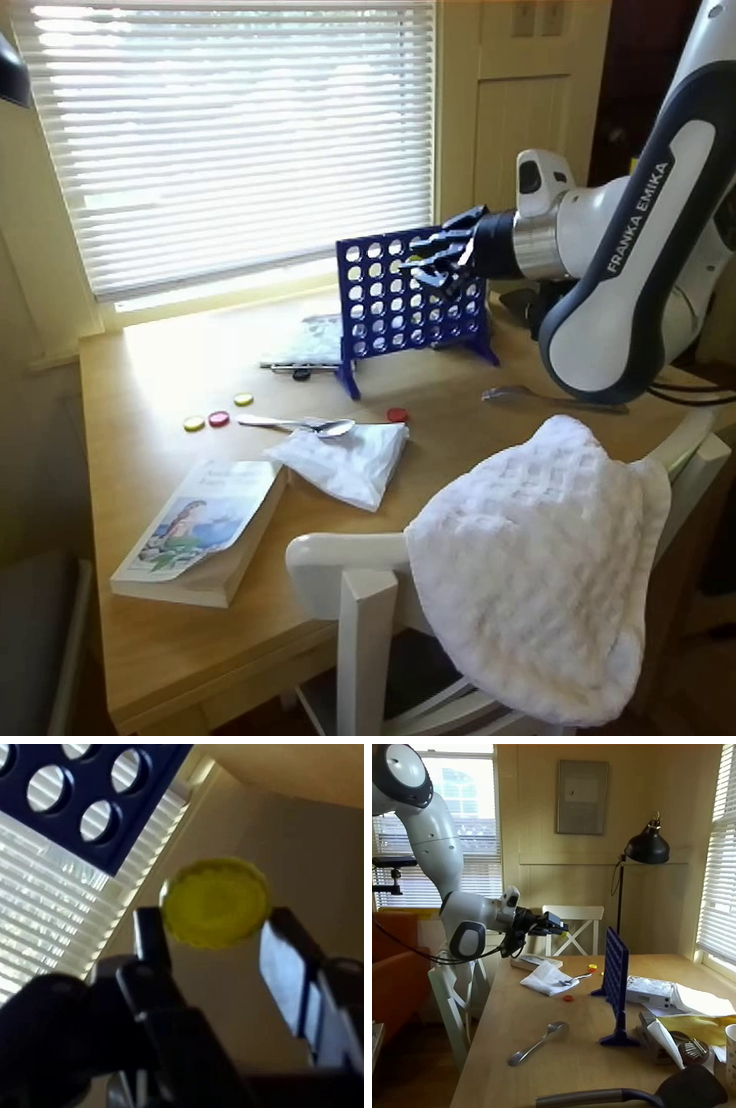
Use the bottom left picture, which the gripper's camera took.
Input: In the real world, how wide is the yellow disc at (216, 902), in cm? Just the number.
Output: 3.0
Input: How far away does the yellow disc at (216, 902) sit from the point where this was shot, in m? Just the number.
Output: 0.154
